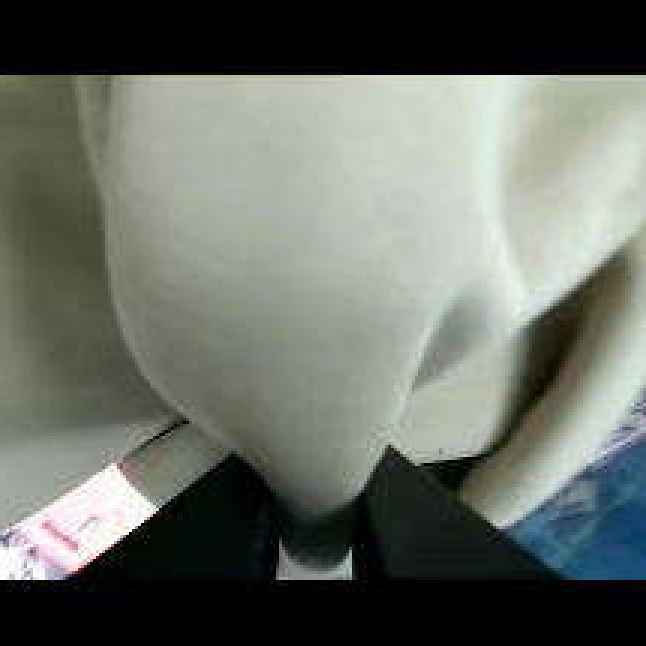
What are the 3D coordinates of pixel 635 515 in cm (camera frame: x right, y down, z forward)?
(18.6, 11.5, 43.5)

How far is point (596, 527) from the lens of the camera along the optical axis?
16.56 inches

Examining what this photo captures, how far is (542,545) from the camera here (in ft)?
1.317

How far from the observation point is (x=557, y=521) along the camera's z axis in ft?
1.328

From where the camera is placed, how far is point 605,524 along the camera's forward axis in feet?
1.389

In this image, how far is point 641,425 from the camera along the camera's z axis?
0.435 metres

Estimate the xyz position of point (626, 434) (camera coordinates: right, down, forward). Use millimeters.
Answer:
(178, 65, 429)

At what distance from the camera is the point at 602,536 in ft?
1.384

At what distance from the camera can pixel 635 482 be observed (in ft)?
1.430

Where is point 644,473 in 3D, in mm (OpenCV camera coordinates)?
(193, 90, 439)

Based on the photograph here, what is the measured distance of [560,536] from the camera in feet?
1.335

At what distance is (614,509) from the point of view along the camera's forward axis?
42.8cm
